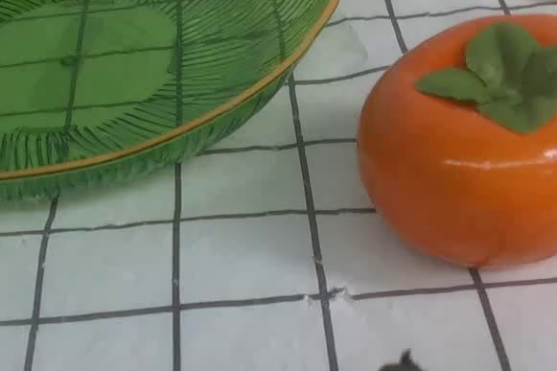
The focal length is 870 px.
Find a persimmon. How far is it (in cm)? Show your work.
Location: (501, 144)
Opposite edges: (494, 16), (516, 265)
Span in the image = √((516 - 494)² + (265 - 16)²) = 250 px
True span ≈ 7.4 cm
Distance = focal length · true span / span in the image = 870 · 7.4 / 250 = 25.8 cm
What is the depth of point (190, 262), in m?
0.30
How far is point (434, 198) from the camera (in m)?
0.25
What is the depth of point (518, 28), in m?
0.25
